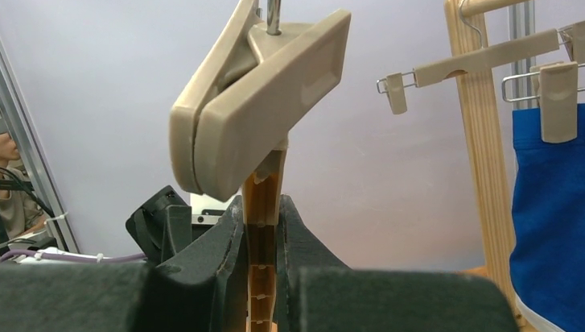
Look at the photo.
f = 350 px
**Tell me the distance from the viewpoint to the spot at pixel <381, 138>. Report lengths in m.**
0.748 m

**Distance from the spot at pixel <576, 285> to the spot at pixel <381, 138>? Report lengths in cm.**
50.0 cm

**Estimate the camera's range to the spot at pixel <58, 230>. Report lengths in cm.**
70.8 cm

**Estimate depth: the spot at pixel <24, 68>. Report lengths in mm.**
645 mm

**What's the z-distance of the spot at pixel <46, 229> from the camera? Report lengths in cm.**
70.8 cm

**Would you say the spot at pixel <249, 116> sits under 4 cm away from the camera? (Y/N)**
N

